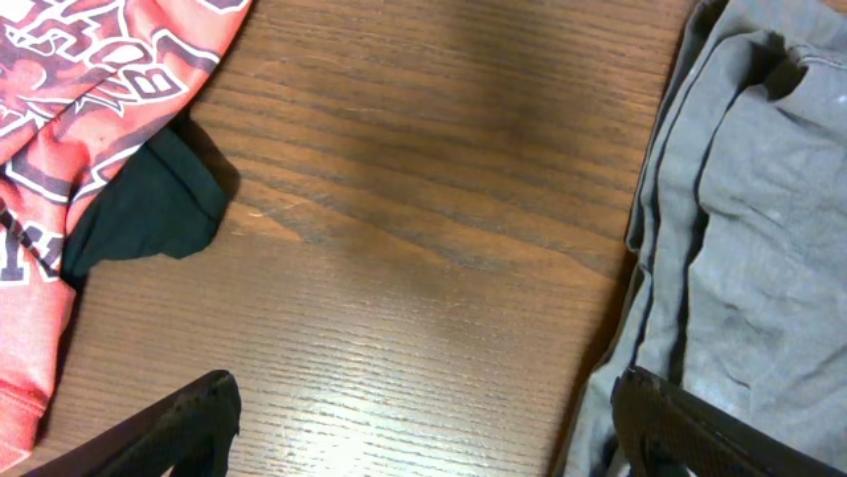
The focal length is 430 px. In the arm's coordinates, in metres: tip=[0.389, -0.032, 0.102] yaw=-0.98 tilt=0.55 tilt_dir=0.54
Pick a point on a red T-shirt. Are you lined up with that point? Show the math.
Red T-shirt: at (110, 60)
Where the gripper would land: (416, 330)
Error right in the picture ≈ -0.143 m
Error up in the picture ≈ 0.122 m
Picture right, in the arm's axes = (cos(yaw), sin(yaw)) = (cos(-0.98), sin(-0.98)) = (0.557, -0.830)
Picture up, in the arm's axes = (-sin(yaw), cos(yaw)) = (0.830, 0.557)
Move = error right × picture right + error up × picture up = -0.143 × (0.557, -0.830) + 0.122 × (0.830, 0.557) = (0.022, 0.187) m
New position = tip + move = (0.389, -0.032) + (0.022, 0.187) = (0.411, 0.155) m
Distance to move = √(0.022² + 0.187²) = 0.188 m
Lined up (within 0.02 m)? 0.188 ≥ 0.02, so no
